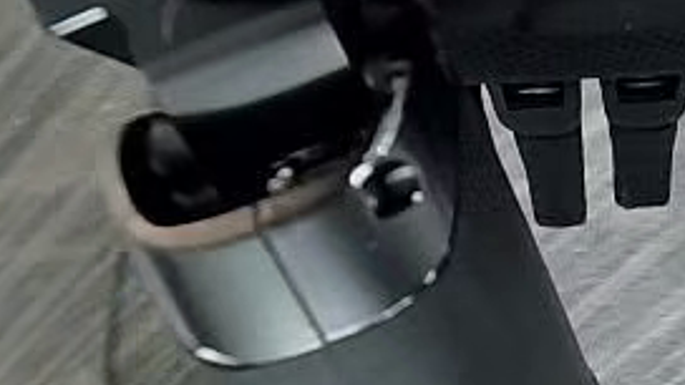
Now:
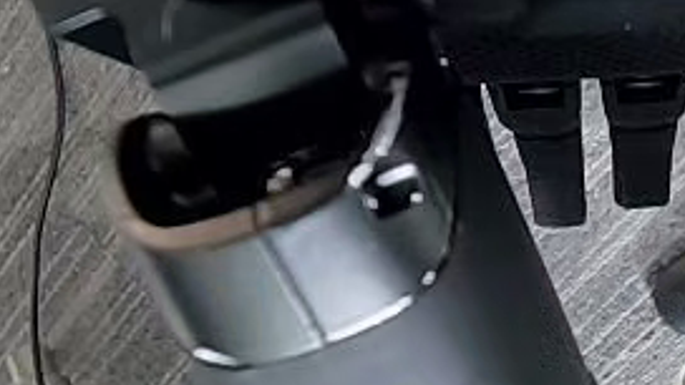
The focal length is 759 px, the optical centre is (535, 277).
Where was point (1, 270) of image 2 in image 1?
[74, 292]
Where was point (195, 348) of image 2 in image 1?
on the gripper
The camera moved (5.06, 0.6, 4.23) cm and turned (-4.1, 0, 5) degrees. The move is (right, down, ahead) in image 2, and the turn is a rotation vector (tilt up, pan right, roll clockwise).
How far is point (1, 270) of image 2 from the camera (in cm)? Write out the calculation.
Same point in image 1: (74, 292)
Lens distortion: small
Corrected for the turn = (74, 292) rotated by (4.1, 0, -5) degrees = (75, 278)
Disparity in x = 75 - 1 = 74 px
Pixels from centre = 75 - 535 = -460 px
Depth = (focal length * move right - pixels from centre * move ahead) / disparity = (759 * 5.06 - (-460) * 4.23) / 74 = (3840.54 - (-1945.8)) / 74 = 5786.34 / 74 = 78.2 cm
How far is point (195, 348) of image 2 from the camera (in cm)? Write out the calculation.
Same point in image 1: it moves with the camera, so can't triangulate
Estimated depth: about 7.6 cm
